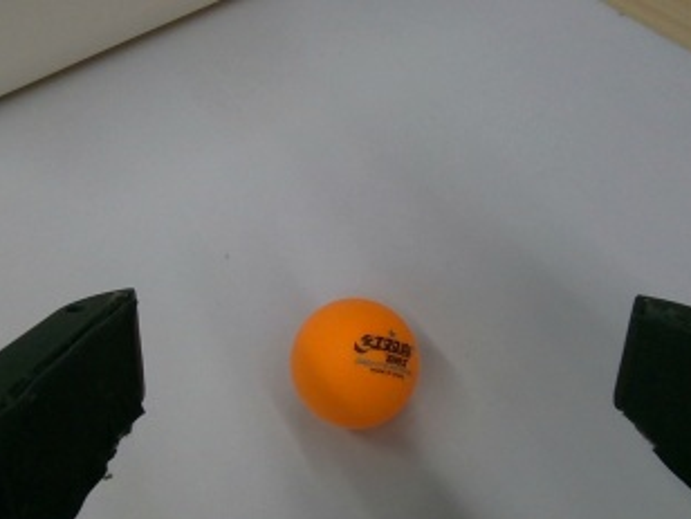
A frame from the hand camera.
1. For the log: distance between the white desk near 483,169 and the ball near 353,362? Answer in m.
0.122 metres
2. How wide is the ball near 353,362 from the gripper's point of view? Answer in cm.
3.8 centimetres
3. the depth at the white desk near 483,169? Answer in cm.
21.4 centimetres
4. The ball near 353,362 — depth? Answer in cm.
13.6 centimetres
